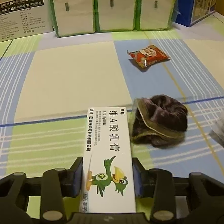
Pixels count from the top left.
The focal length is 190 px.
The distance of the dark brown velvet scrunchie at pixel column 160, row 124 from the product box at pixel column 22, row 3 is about 35 centimetres.
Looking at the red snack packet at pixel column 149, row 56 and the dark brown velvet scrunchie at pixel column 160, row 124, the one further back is the red snack packet.
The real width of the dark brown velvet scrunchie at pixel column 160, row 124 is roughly 5 centimetres.
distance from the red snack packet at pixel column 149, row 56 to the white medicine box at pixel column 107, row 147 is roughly 18 centimetres
